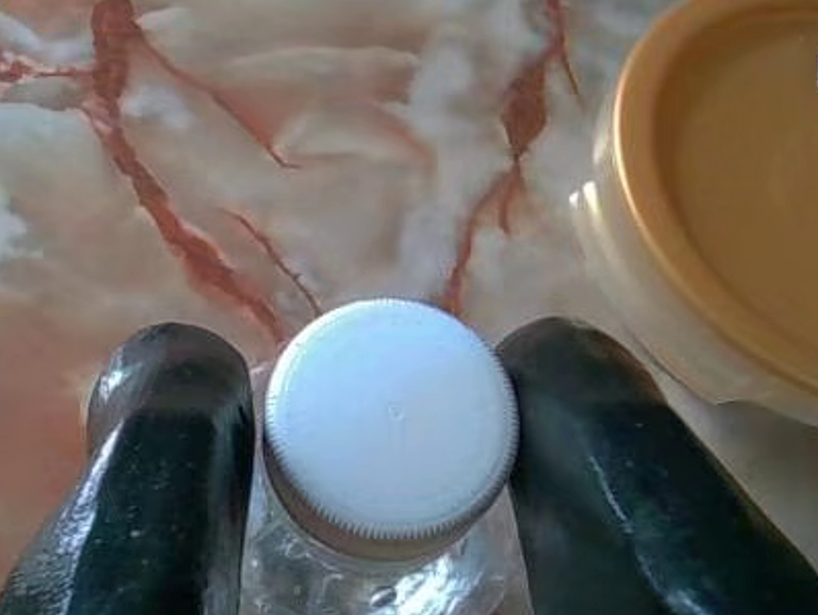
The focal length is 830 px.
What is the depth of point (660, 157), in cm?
20.8
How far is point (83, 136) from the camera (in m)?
0.267
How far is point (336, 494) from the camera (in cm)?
8.9
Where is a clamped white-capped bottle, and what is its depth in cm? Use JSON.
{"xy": [381, 531], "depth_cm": 8.9}
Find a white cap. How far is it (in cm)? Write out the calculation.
Pixel: (391, 406)
Edge pixels: (391, 301), (391, 556)
Size in pixels = 556 - 301 = 255 px
True size: about 2.9 cm
Depth = focal length * true size / size in pixels = 830 * 2.9 / 255 = 9.4 cm
